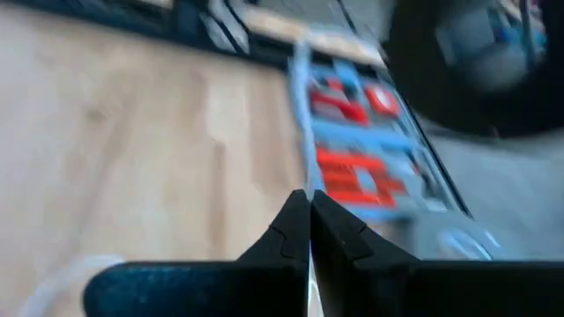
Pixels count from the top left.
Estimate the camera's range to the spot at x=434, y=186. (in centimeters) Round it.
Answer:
38
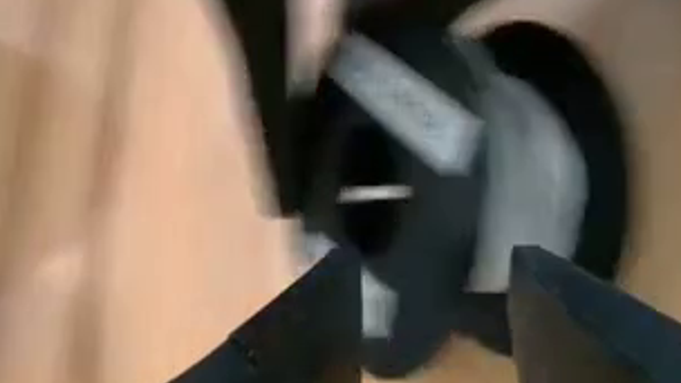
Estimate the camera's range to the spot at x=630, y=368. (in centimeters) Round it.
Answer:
7
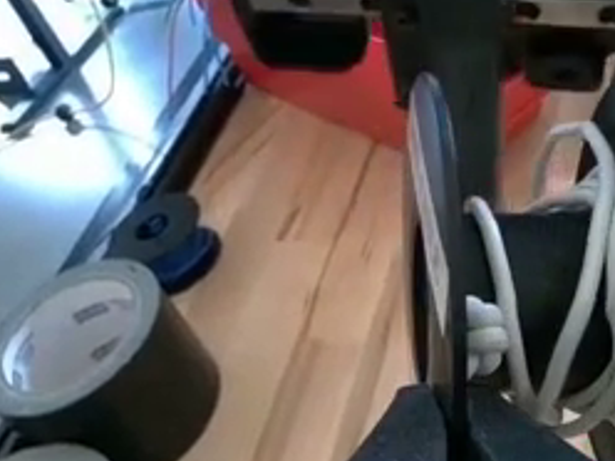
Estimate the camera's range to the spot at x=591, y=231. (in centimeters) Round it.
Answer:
13
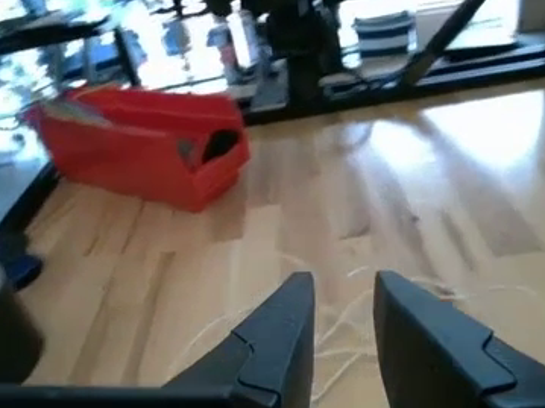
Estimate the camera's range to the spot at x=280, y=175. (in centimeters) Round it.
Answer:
61
